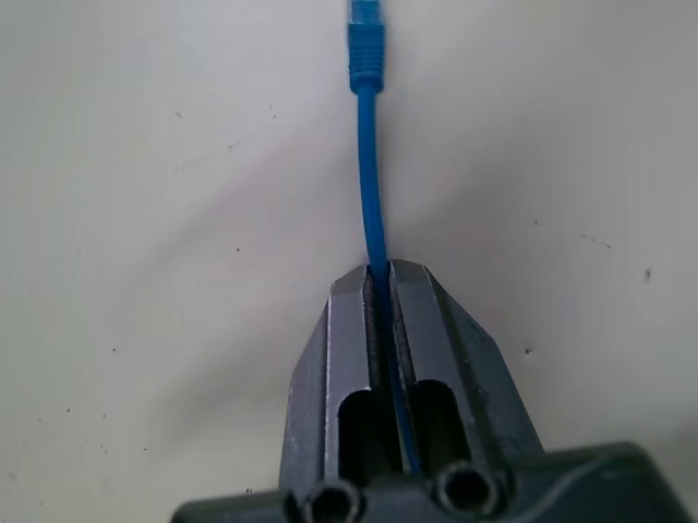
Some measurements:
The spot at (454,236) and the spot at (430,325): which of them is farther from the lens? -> The spot at (454,236)
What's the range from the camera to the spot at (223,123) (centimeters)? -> 11.4 centimeters
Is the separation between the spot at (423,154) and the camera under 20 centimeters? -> Yes
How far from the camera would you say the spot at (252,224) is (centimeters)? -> 11.2 centimeters
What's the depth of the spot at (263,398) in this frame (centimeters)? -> 10.8 centimeters
